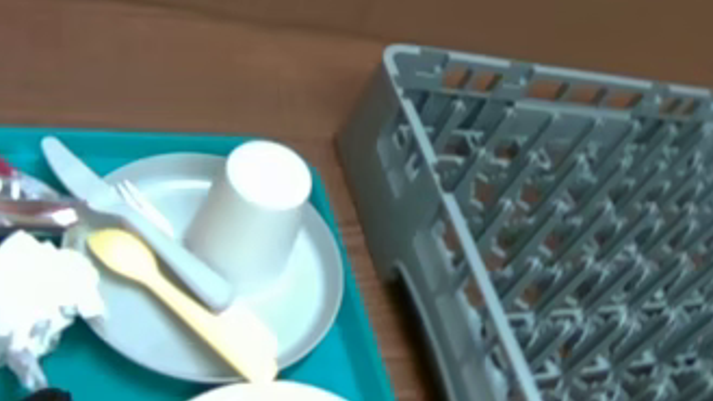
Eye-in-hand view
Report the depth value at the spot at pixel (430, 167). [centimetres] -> Its depth is about 51 centimetres.
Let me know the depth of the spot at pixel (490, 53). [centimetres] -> The spot at pixel (490, 53) sits about 84 centimetres away.
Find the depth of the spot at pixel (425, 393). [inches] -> Roughly 20 inches from the viewpoint.
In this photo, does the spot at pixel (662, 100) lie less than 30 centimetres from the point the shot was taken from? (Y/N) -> N
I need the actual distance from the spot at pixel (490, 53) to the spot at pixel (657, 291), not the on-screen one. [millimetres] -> approx 352 millimetres
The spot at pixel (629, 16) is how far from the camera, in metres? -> Around 0.84 metres.
